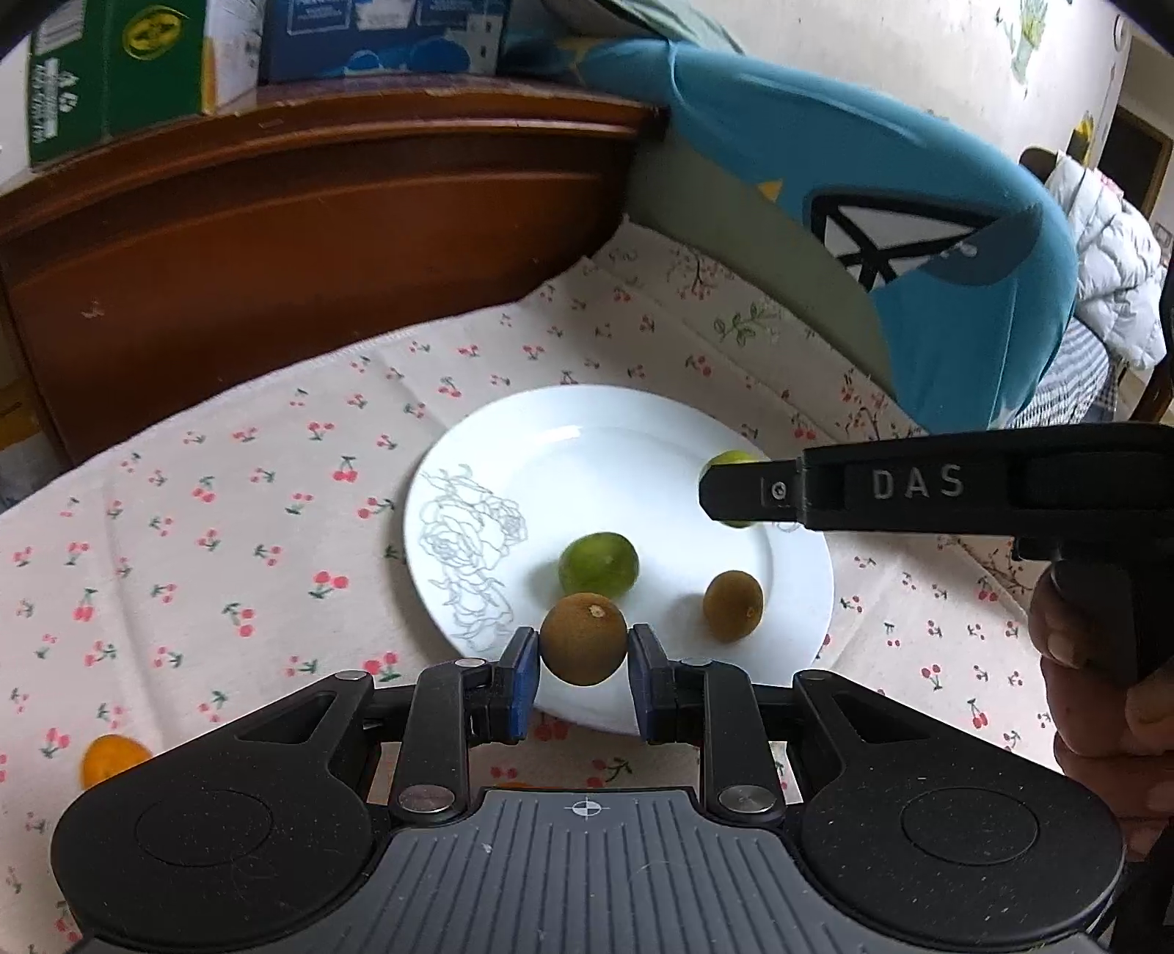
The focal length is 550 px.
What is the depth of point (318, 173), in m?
0.250
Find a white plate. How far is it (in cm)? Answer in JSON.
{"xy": [587, 439], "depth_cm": 30.2}
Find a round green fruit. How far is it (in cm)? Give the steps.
Pixel: (599, 563)
Opposite edges: (558, 565), (639, 565)
Size in pixels = 639 - 558 = 81 px
Physical size: about 3.3 cm
Depth = focal length * physical size / size in pixels = 550 * 3.3 / 81 = 22.4 cm
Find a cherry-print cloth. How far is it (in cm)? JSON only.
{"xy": [219, 514], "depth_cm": 22.3}
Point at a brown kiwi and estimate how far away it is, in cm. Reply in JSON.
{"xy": [582, 637], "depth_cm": 13.9}
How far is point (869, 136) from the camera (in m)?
0.220
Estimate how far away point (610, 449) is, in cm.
30.1
